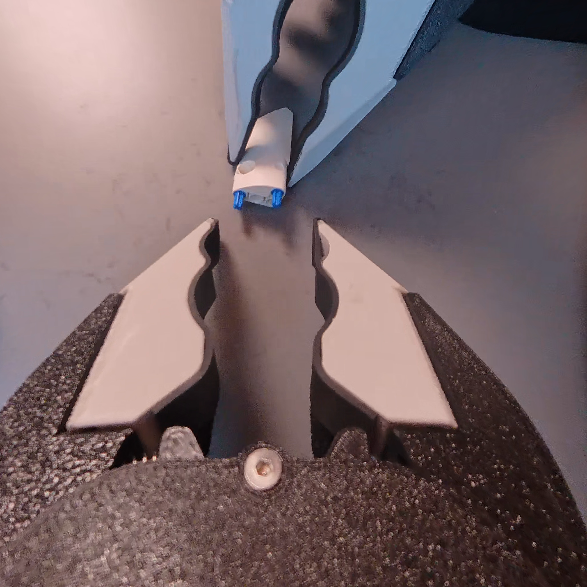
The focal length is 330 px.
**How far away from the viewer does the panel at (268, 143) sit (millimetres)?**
157 mm

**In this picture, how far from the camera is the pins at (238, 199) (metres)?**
0.151 m

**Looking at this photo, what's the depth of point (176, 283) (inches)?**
3.8 in

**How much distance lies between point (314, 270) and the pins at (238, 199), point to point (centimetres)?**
5.0 cm

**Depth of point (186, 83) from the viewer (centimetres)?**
15.8 cm

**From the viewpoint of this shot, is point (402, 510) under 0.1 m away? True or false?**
true

